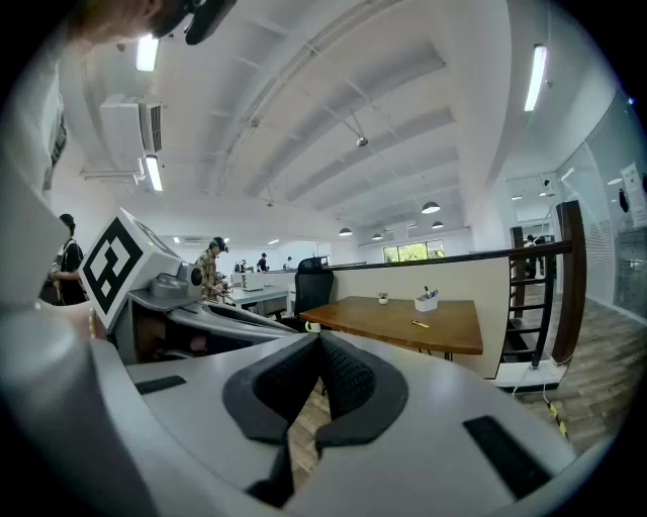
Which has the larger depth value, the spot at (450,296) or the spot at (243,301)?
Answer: the spot at (243,301)
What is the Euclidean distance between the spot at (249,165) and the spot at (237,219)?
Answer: 1.92 metres
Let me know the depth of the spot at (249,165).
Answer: 3.15 metres
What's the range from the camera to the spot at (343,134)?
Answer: 2.76 metres
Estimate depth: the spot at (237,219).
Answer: 4.46 metres
